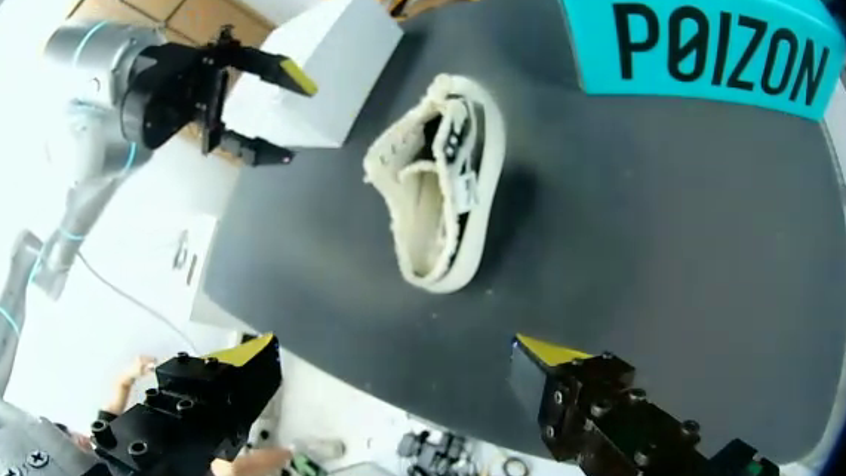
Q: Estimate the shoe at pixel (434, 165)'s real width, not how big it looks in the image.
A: Approximately 140 millimeters.
